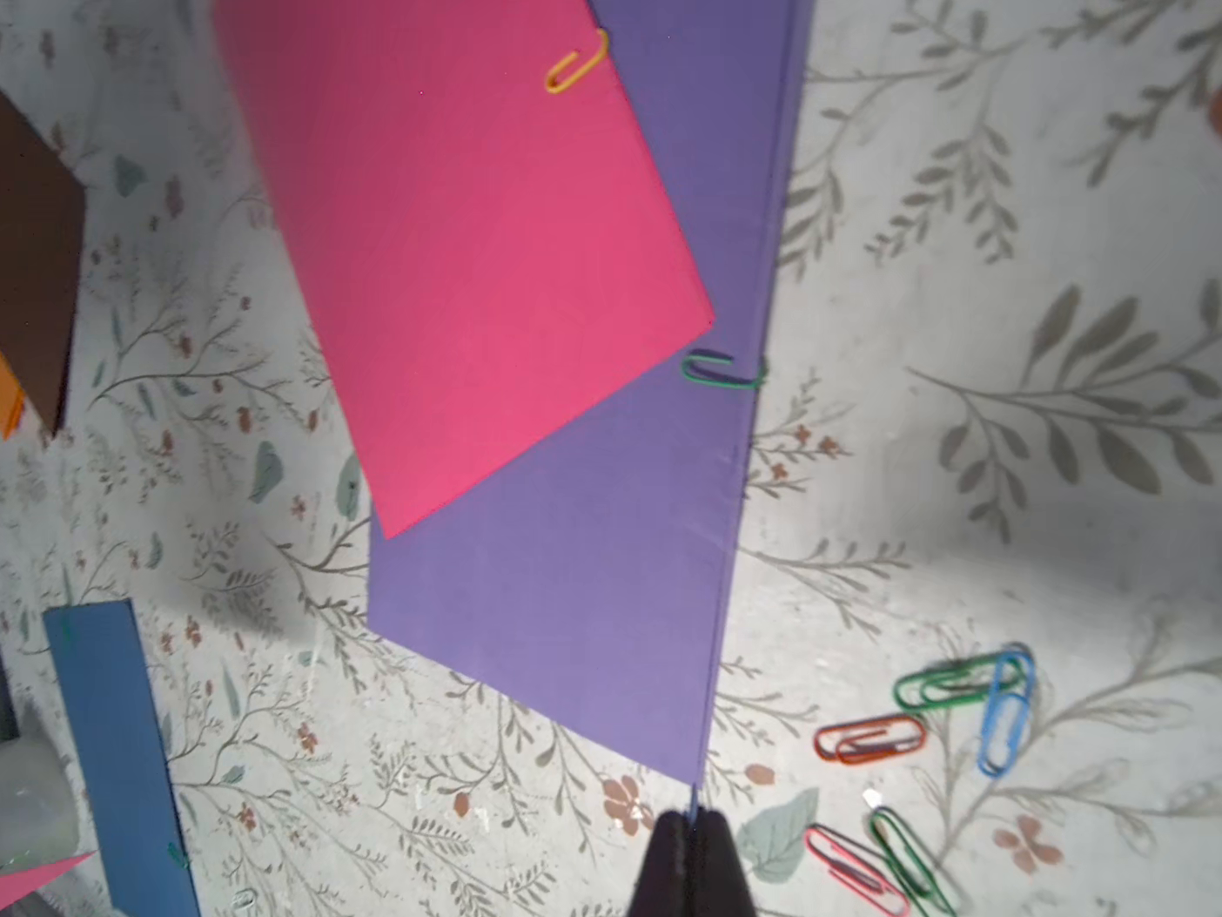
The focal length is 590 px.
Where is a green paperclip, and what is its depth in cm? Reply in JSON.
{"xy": [924, 890], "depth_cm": 14.1}
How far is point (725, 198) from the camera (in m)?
0.141
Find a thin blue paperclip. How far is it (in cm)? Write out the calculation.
Position in the image: (1017, 655)
Endpoints: (991, 777), (1023, 647)
Span in the image = √((1023 - 991)² + (777 - 647)²) = 134 px
True span ≈ 2.9 cm
Depth = focal length × true span / span in the image = 590 × 2.9 / 134 = 12.8 cm
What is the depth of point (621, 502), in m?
0.168
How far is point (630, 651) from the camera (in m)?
0.174
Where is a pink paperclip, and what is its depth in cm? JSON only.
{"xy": [849, 865], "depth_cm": 14.9}
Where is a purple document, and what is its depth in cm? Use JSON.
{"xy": [559, 585], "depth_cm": 18.3}
